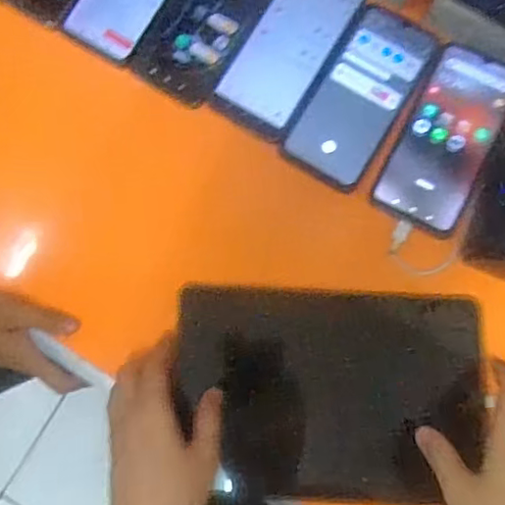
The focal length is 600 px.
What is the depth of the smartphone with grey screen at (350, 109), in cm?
53.0
